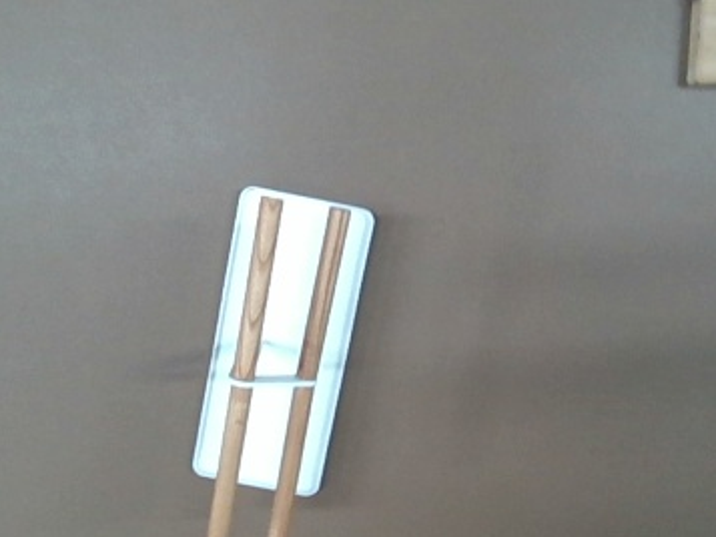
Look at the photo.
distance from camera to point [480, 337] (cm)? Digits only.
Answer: 62.4
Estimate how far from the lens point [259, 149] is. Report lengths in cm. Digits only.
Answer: 60.5
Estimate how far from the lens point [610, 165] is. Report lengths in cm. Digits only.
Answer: 61.0
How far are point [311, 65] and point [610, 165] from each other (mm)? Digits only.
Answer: 243
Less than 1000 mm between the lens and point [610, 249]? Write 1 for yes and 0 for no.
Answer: 1
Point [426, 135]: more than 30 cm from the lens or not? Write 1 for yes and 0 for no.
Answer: 1
